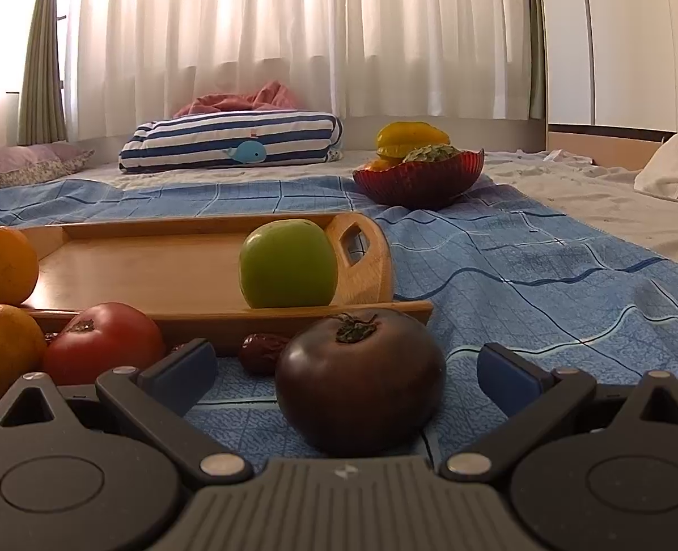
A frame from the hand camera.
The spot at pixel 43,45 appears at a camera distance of 132.8 centimetres.
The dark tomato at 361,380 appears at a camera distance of 13.5 centimetres.
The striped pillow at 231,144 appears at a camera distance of 118.5 centimetres.
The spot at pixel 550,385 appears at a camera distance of 8.8 centimetres.
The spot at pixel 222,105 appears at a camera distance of 141.8 centimetres.
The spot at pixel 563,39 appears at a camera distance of 125.1 centimetres.
